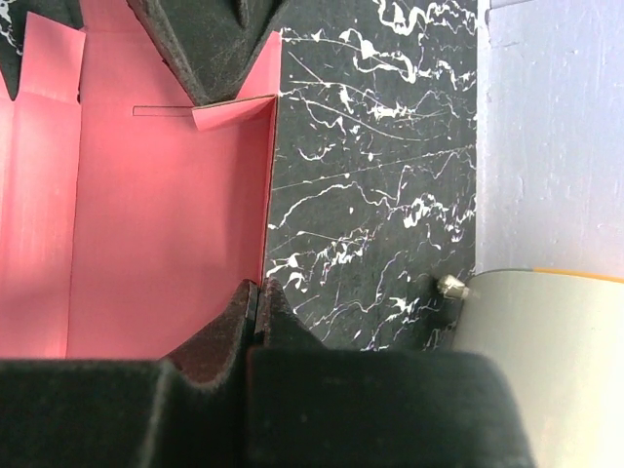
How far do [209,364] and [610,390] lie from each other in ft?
1.174

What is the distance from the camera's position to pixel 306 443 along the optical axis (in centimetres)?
2.9

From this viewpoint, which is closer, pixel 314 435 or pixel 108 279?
pixel 314 435

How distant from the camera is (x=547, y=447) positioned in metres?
0.326

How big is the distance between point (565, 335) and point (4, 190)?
392 mm

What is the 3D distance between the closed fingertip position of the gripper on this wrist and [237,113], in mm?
63

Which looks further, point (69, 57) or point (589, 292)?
point (589, 292)

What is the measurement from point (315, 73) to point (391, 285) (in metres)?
0.199

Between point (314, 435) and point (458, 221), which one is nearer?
point (314, 435)

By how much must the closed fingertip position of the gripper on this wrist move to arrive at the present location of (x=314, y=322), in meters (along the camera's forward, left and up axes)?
(0.150, -0.020, -0.043)

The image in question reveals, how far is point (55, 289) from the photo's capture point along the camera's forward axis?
157 mm

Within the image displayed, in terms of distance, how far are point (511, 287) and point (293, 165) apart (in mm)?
256

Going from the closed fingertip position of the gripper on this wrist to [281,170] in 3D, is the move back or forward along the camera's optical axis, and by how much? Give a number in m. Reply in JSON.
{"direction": "forward", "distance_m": 0.110}

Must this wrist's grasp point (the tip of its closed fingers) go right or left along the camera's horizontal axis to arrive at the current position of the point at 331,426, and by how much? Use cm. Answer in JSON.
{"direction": "right", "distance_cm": 2.0}

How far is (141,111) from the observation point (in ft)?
0.520

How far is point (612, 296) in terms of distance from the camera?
13.74 inches

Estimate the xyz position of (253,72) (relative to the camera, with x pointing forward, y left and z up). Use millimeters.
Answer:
(149, 21, 57)

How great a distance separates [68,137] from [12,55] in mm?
33

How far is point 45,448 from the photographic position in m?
0.028

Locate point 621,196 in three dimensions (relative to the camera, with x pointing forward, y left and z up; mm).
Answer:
(484, -338, 41)

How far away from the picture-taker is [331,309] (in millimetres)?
314

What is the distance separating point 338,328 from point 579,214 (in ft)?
1.175

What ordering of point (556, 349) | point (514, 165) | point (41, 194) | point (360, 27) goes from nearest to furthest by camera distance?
1. point (41, 194)
2. point (360, 27)
3. point (556, 349)
4. point (514, 165)

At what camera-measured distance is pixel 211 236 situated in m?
0.158

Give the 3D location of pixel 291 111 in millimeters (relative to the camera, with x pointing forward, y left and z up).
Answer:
(261, 13, 75)

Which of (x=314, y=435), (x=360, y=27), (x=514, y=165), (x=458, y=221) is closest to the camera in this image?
(x=314, y=435)

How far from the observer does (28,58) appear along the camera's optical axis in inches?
5.61
